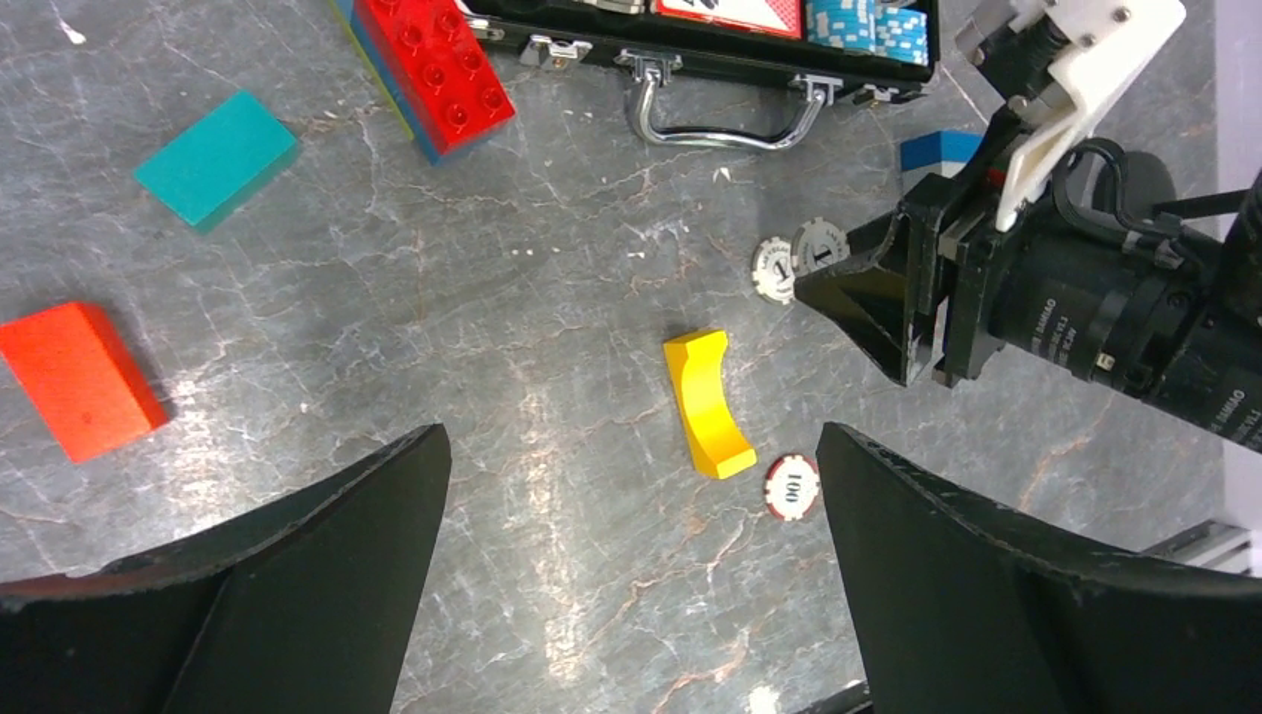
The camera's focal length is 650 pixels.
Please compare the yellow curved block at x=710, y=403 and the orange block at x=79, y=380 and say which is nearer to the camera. The closer one is the orange block.
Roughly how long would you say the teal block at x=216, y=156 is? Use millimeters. My estimate is 51 millimeters.
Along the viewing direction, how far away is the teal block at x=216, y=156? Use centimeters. Approximately 23.4 centimeters.
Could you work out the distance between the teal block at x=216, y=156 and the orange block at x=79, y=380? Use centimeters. Straight line: 9.0 centimeters.
